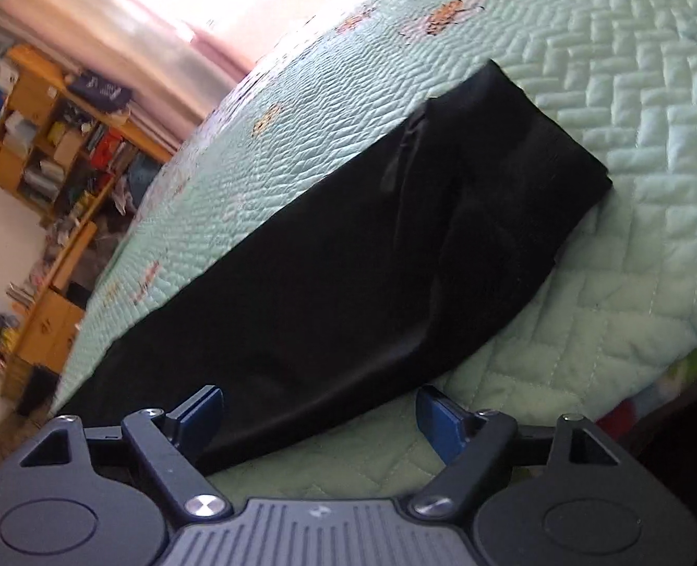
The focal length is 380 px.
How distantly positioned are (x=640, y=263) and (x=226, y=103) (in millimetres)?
1646

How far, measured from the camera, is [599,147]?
0.134 metres

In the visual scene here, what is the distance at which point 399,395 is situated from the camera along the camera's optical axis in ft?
0.460

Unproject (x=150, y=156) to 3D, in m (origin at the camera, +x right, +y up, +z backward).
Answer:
(-1.263, 0.833, -2.207)

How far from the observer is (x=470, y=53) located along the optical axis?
0.822ft

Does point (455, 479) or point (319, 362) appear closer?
point (455, 479)

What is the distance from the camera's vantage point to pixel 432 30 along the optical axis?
13.29 inches

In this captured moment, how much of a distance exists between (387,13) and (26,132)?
259.8cm

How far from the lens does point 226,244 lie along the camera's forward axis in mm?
378

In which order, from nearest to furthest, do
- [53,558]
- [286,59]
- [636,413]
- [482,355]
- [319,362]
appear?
[53,558] → [636,413] → [482,355] → [319,362] → [286,59]

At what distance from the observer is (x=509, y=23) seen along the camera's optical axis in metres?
0.240

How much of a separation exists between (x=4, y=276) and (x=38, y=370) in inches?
45.98

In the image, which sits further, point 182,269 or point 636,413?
point 182,269

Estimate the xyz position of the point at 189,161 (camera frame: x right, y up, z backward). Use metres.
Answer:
(-0.507, 0.398, -1.147)

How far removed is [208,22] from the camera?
198.7 centimetres

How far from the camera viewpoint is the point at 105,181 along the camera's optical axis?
7.209 ft

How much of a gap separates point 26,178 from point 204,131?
6.010 feet

